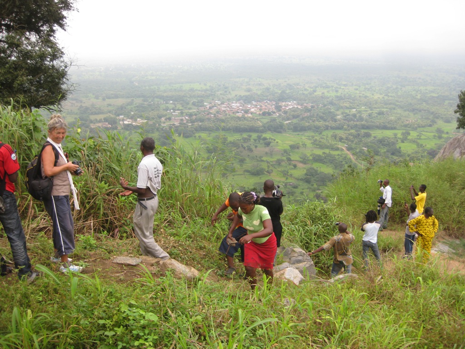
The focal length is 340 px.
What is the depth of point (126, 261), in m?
3.824
